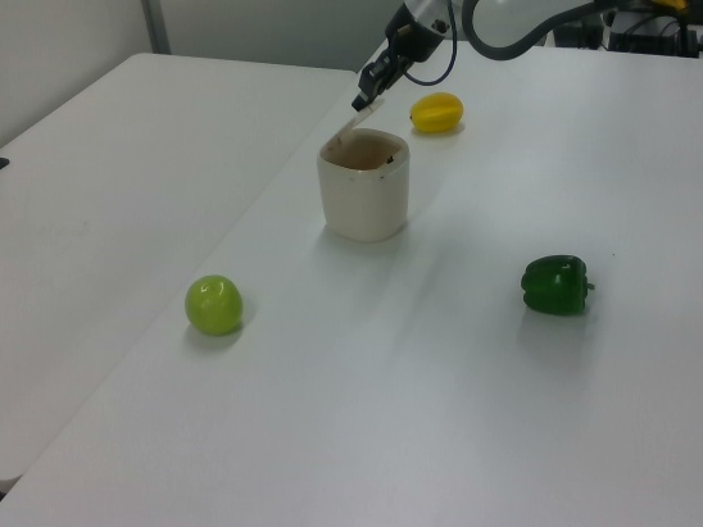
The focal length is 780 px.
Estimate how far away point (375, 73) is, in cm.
108.1
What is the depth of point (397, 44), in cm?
106.8
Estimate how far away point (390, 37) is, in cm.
107.3
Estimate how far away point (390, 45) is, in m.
1.075
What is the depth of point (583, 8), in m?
0.873
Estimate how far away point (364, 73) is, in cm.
108.6
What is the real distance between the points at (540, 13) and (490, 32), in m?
0.059
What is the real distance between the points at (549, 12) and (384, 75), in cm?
28.5
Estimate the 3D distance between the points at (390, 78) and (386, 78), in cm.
0.6
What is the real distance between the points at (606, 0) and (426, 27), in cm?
25.8
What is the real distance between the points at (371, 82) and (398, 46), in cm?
6.1
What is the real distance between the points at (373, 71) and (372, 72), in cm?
0.3
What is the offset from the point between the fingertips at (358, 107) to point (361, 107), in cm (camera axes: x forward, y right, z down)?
-1.9, 0.3, 0.3
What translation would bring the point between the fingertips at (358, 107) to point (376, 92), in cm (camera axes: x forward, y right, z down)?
-4.2, 2.5, -1.3
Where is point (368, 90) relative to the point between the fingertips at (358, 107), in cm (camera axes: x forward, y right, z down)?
-5.7, 1.4, -1.4
